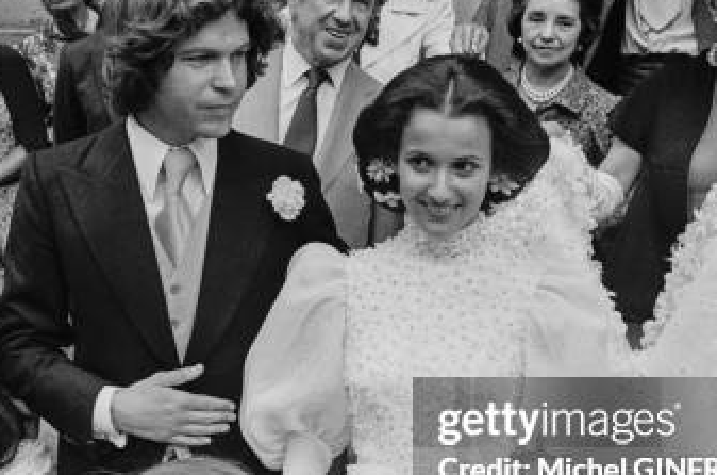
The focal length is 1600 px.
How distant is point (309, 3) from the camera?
437 centimetres

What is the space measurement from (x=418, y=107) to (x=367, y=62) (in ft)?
5.71

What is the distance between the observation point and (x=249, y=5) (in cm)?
348

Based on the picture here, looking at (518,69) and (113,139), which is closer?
(113,139)

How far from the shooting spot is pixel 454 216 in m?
3.41

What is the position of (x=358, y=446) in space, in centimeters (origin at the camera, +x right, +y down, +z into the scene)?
(0, 44, 340)

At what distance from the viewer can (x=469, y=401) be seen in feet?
11.1

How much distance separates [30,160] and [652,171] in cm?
153

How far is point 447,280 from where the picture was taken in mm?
3464

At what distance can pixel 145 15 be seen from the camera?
339 centimetres

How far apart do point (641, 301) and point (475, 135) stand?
2.99ft

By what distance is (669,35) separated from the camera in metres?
5.08

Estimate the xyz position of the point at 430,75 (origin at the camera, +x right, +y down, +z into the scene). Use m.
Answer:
(0.15, -0.34, 3.42)

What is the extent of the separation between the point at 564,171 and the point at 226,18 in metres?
0.88

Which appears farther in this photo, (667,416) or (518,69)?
(518,69)

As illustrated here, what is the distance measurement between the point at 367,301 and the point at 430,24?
1.94m

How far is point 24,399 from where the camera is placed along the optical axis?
3390 millimetres

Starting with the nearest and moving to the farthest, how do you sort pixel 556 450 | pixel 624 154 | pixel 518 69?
pixel 556 450 < pixel 624 154 < pixel 518 69

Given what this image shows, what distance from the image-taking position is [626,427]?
3.51m

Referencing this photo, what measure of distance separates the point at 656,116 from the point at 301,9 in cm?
103

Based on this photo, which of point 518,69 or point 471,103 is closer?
point 471,103

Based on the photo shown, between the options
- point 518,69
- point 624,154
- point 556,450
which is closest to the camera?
point 556,450

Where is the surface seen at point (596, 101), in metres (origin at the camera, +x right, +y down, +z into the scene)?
(0.70, -0.40, 4.78)
